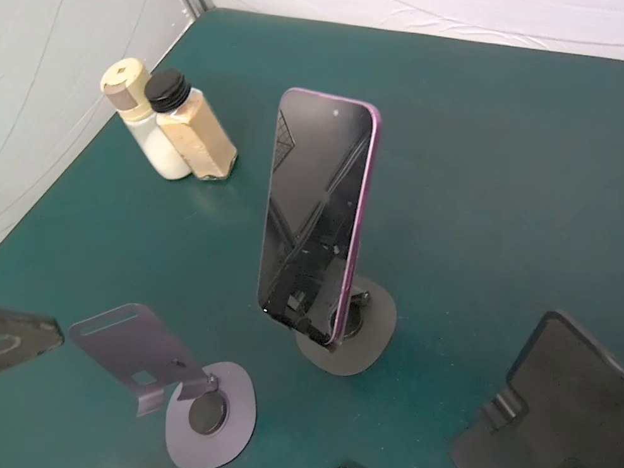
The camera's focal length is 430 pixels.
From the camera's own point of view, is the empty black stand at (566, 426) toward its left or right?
right

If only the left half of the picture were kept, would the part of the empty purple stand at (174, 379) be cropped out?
no

